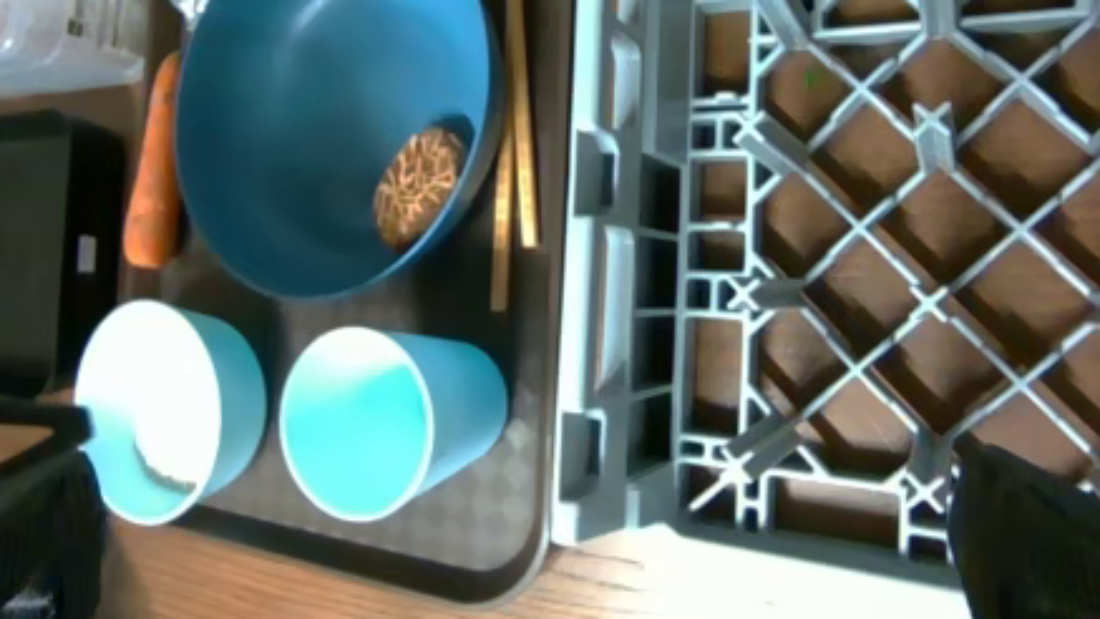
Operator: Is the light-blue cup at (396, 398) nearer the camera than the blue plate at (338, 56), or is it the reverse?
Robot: The light-blue cup.
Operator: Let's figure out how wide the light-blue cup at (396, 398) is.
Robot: 9.6 centimeters.
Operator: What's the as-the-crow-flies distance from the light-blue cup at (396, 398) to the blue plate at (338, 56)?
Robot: 19.3 centimeters.
